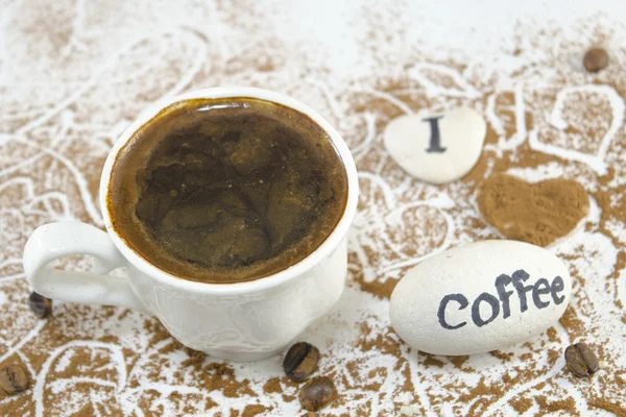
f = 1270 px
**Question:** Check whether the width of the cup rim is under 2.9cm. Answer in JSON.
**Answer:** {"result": false}

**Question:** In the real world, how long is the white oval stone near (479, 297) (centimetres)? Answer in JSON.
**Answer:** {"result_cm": 4.7}

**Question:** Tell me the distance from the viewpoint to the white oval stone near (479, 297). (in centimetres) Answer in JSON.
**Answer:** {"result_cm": 32.6}

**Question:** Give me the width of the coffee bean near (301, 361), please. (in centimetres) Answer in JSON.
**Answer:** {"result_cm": 0.9}

